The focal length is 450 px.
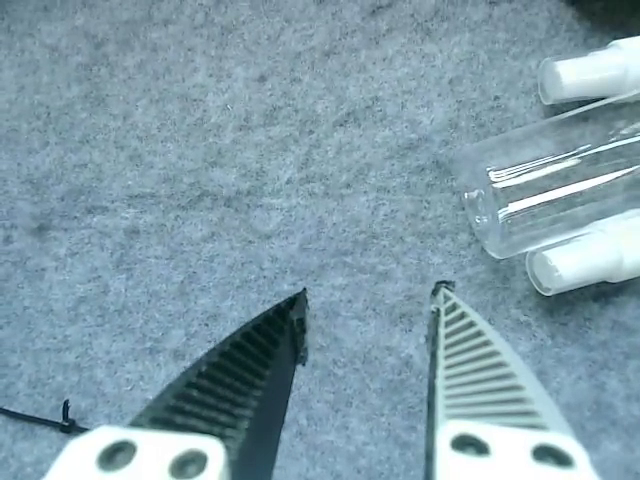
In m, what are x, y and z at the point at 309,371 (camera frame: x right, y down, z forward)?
(-0.004, 0.053, 0.184)

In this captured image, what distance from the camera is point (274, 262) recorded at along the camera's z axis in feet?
0.63

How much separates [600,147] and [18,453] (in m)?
0.28

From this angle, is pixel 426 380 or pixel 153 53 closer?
pixel 426 380

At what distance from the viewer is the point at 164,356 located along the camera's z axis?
0.19 metres

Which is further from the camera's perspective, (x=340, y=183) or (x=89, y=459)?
(x=340, y=183)

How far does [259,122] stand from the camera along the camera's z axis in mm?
200

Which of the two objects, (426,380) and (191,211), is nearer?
(426,380)

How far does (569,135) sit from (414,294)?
0.291 feet

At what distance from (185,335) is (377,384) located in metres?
0.08

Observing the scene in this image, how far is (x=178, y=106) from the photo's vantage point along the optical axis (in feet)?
0.67

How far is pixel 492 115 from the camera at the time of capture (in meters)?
0.19

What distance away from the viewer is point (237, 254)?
7.61 inches

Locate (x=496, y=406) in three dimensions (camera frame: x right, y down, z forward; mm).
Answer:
(34, 32, 87)

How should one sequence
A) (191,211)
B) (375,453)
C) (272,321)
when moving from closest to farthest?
(272,321), (375,453), (191,211)

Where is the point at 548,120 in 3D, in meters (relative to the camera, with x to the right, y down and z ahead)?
(0.093, -0.049, 0.184)

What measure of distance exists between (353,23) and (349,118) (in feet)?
0.14

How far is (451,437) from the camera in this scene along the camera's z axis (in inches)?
3.01

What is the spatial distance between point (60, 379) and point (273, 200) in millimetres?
121

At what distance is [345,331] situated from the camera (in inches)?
7.23

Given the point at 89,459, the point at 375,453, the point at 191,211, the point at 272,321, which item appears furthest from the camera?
the point at 191,211

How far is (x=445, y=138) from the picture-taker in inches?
7.41

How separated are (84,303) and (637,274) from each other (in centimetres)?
22.0
